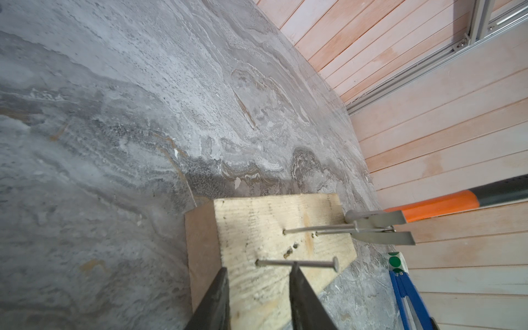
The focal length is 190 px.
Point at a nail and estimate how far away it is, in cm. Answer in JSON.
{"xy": [332, 264], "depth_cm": 10.4}
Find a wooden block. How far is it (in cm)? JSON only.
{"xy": [233, 228], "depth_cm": 11.1}
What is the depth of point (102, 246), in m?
0.096
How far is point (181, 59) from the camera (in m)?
0.179
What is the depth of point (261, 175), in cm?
20.8
